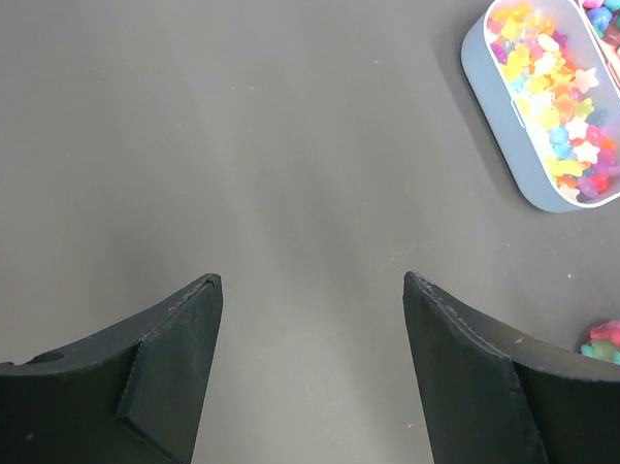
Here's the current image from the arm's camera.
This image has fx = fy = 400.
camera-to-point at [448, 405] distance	100 mm.
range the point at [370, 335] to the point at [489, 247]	130 mm.
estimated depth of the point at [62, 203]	288 mm.
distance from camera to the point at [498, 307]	343 mm.
